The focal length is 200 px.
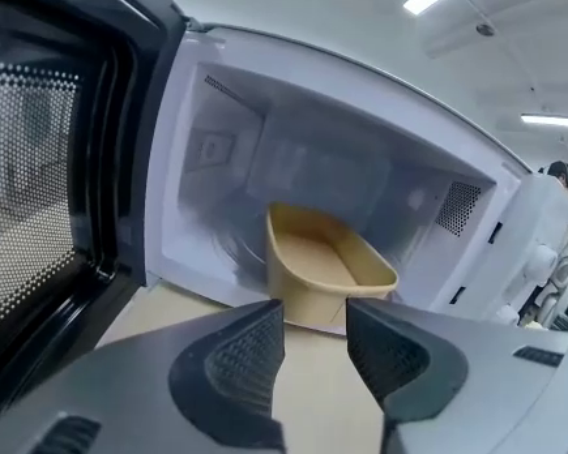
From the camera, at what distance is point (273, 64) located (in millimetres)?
114

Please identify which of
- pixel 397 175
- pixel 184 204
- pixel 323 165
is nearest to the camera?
pixel 184 204

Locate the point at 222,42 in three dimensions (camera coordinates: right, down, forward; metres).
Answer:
(-0.052, -0.135, 0.110)

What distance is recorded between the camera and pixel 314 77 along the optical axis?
4.48 inches

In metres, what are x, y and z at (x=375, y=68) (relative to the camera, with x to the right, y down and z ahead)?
(0.060, -0.110, 0.101)

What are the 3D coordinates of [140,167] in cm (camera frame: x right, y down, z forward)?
(-11.2, -4.3, 13.4)

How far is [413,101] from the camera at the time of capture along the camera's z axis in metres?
0.11

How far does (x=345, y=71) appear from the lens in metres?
0.11

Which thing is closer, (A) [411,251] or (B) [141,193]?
(B) [141,193]

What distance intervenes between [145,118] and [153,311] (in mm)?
170

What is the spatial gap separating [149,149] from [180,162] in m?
0.03

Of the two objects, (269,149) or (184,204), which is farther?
(269,149)

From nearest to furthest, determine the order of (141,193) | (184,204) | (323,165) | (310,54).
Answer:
(310,54), (141,193), (184,204), (323,165)

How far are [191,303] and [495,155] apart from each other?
0.33 metres

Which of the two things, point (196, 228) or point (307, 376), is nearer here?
point (307, 376)

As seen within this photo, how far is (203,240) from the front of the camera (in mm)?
223

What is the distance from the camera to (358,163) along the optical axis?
365mm

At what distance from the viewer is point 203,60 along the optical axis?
11.7 cm

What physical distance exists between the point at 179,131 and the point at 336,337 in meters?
0.26

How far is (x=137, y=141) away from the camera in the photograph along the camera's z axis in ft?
0.40

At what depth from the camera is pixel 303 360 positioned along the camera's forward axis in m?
0.17

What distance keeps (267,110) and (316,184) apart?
0.580 ft

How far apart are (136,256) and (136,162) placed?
0.283 ft
